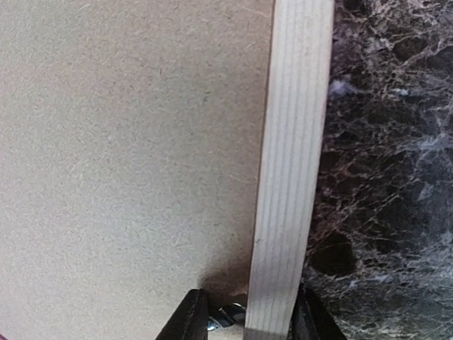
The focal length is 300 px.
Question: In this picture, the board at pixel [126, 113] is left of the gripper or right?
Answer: Left.

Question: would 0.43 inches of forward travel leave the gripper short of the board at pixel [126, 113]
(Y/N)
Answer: Y.

